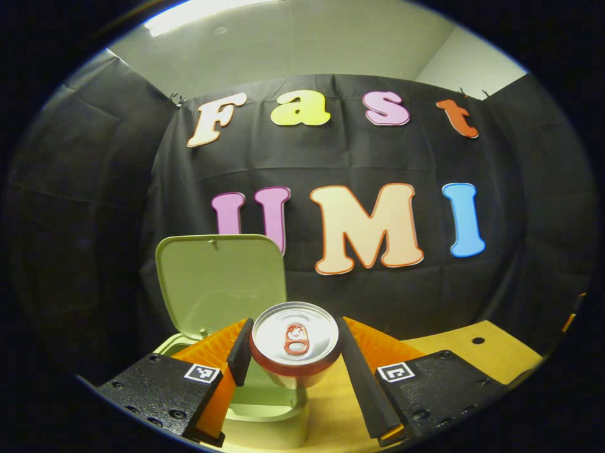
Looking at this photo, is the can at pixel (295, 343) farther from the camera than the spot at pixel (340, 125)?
no
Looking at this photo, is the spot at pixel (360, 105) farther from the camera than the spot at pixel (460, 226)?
yes
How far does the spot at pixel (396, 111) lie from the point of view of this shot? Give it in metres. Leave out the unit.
0.593
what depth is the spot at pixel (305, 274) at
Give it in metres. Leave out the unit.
0.600
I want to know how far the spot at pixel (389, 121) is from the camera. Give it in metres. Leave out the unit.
0.598
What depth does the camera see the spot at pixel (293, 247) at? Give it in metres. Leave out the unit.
0.609
